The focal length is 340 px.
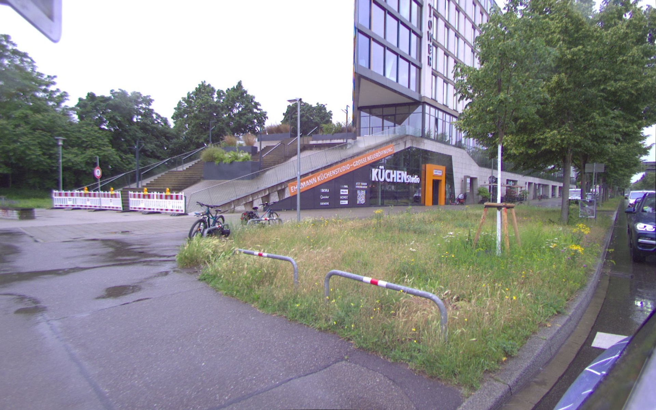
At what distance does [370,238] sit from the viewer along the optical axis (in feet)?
27.0

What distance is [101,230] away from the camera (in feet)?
34.9

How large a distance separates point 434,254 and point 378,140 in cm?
2392

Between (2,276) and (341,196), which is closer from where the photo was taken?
(2,276)

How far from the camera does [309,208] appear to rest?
2250 cm

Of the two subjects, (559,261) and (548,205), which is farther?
(548,205)

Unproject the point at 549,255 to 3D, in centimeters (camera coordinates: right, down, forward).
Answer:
(392, 91, 588)

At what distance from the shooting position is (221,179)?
22964mm

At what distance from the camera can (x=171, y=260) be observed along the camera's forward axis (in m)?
6.58

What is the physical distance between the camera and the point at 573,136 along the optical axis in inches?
499

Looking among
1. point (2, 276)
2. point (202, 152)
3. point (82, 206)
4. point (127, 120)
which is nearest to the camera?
point (2, 276)

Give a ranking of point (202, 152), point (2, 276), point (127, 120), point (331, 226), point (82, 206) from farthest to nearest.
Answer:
point (127, 120) > point (202, 152) > point (82, 206) > point (331, 226) > point (2, 276)

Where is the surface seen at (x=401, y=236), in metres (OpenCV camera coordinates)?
(2.07, 0.90, 8.97)

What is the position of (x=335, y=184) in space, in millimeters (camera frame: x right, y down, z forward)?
(824, -1135, 24148)

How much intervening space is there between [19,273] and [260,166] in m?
19.4

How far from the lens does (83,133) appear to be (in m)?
36.3

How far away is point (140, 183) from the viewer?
2482 centimetres

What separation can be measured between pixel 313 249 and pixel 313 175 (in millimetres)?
16360

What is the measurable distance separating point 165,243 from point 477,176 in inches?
1768

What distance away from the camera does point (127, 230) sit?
35.3 feet

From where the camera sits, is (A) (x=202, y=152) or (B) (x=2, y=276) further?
(A) (x=202, y=152)

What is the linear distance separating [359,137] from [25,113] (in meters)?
31.6

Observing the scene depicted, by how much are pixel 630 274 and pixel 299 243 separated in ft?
21.6
